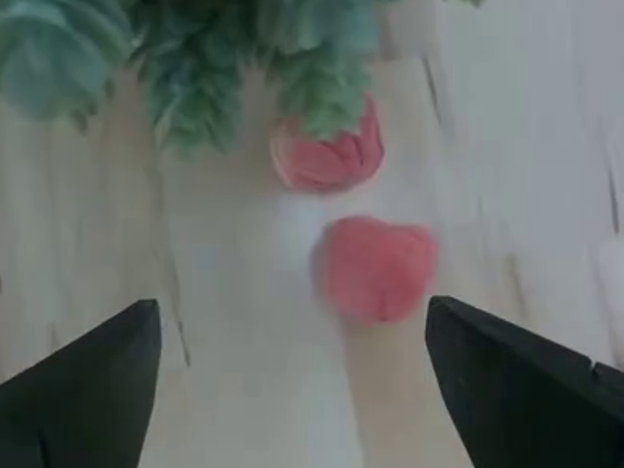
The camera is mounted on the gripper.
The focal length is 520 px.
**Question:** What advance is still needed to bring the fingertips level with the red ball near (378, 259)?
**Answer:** 0.037 meters

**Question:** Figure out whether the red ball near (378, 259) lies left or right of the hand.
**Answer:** right

